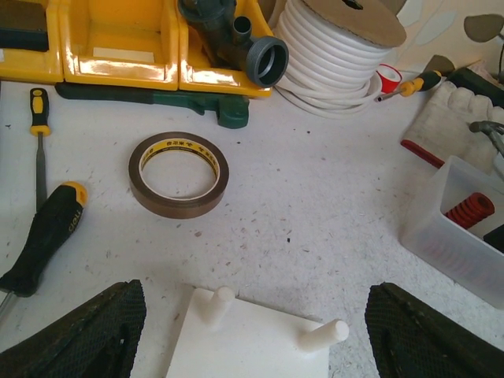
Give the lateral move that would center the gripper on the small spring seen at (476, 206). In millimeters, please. 245 millimeters right
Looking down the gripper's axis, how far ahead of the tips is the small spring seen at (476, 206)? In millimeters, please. 233 millimeters
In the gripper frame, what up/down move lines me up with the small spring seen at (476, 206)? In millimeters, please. 90 millimeters down
